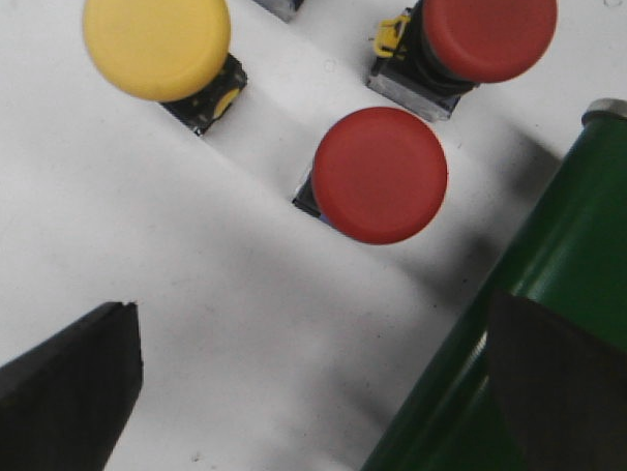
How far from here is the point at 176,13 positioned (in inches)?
5.18

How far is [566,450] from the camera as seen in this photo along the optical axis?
8.8 centimetres

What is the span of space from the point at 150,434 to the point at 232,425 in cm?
3.3

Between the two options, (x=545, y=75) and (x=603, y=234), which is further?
(x=545, y=75)

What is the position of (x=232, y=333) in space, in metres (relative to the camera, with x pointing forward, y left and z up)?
(0.213, 0.034, -0.041)

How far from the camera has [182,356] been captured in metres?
0.21

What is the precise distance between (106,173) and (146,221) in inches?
0.96

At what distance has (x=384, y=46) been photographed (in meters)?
0.18

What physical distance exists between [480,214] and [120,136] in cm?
15.2

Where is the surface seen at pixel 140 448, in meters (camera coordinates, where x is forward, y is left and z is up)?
(0.213, 0.071, -0.087)

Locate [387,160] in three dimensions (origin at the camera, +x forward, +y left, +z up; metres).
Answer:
(0.139, -0.020, 0.020)

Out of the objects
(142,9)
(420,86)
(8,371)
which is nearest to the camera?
(8,371)

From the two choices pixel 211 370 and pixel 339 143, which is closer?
pixel 339 143

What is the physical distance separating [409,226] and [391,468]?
0.07m

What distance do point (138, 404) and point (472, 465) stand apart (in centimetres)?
13.2

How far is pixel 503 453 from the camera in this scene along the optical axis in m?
0.15

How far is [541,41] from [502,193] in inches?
3.38

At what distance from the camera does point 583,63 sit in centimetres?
21.9

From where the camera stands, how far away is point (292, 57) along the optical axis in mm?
208

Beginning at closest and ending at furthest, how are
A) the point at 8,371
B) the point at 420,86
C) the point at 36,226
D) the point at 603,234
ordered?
1. the point at 8,371
2. the point at 603,234
3. the point at 420,86
4. the point at 36,226

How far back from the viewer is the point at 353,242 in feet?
0.70

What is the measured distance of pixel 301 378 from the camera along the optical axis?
21.7 centimetres

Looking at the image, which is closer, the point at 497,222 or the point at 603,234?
the point at 603,234
